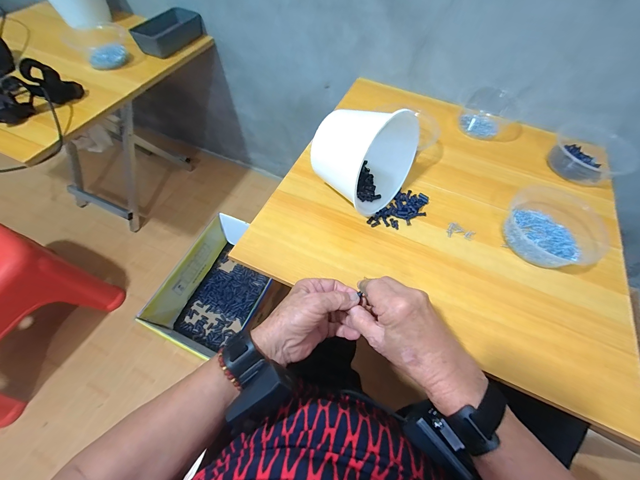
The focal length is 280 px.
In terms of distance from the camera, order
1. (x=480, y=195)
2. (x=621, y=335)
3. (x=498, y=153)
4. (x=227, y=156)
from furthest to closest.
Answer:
(x=227, y=156), (x=498, y=153), (x=480, y=195), (x=621, y=335)

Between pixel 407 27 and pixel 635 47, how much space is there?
1.351ft

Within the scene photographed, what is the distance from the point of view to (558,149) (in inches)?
23.08

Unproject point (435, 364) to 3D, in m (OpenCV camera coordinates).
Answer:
(0.113, 0.123, 0.275)

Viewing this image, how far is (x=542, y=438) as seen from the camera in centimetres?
46.4

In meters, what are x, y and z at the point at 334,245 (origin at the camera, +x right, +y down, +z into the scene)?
(0.024, 0.010, 0.464)

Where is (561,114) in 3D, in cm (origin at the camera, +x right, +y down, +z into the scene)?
(53.2, -27.6, 61.4)

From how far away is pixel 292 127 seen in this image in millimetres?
975

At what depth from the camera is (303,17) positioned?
2.276 feet

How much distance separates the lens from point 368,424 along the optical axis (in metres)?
0.31

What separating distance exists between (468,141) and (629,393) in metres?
0.50

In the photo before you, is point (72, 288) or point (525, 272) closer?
point (525, 272)

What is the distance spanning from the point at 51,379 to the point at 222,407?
0.85 meters

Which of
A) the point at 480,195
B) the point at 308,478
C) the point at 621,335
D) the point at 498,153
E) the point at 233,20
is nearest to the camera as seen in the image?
the point at 308,478

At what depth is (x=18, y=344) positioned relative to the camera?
2.701ft

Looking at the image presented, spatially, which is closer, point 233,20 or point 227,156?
point 233,20

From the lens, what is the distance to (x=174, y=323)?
32.97 inches

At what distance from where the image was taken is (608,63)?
0.53 meters

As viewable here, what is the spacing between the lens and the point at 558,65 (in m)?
0.56

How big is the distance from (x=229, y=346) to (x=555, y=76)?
0.79 meters

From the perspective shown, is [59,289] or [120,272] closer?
[59,289]

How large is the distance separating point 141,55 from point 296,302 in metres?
0.88

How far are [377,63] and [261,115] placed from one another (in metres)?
0.47
